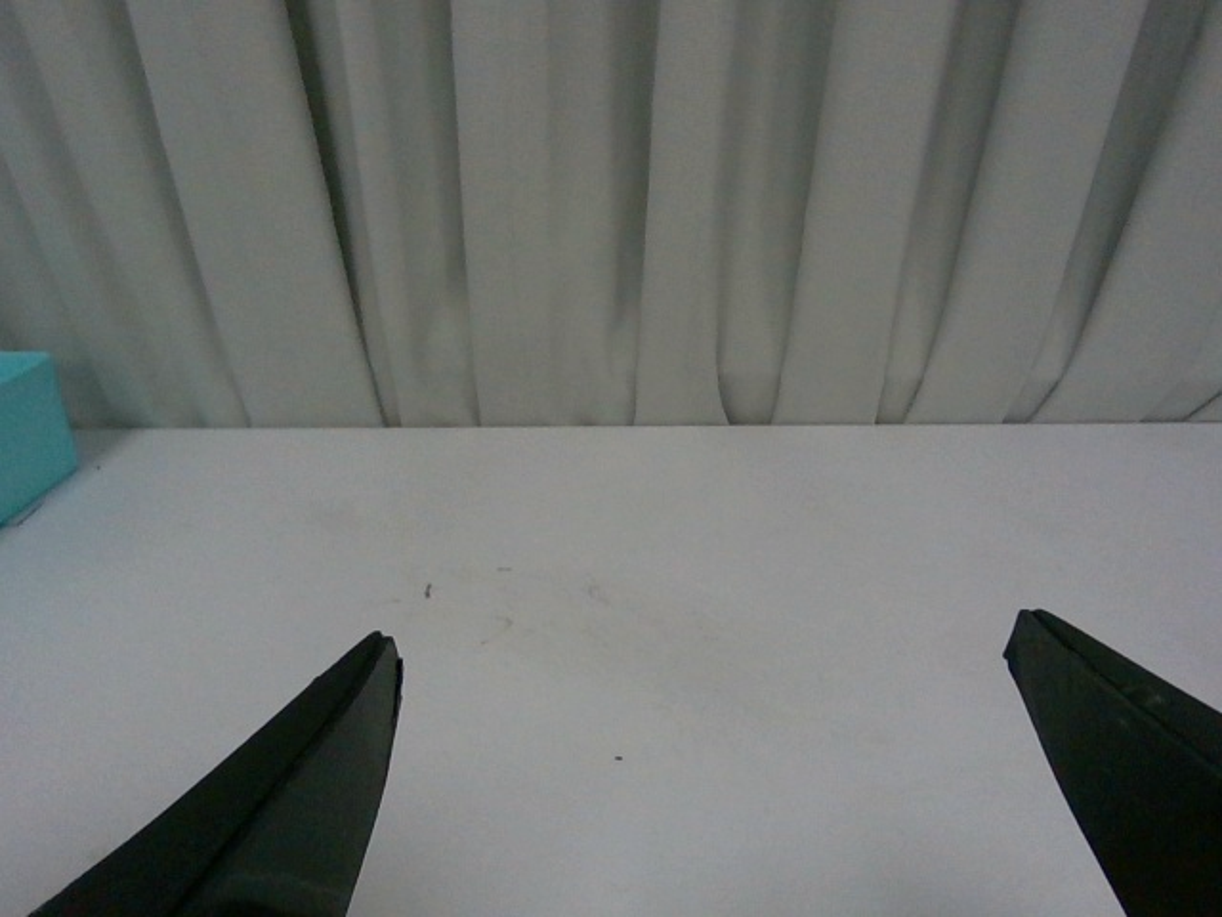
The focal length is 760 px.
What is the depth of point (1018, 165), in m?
0.55
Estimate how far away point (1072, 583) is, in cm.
50.5
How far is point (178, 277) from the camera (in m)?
0.60
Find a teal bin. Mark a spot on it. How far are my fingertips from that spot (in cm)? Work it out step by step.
Where the fingertips would meet: at (671, 638), depth ≈ 10.0 cm
Teal bin: at (35, 438), depth ≈ 58.3 cm
Forward = object depth − fingertip depth = 58.3 − 10.0 = 48.3 cm
Right of the fingertips ≈ -45.4 cm
Down from the fingertips ≈ -4.5 cm
Total distance = √(forward² + right² + down²) = √(48.3² + (-45.4)² + (-4.5)²) = 66.4 cm
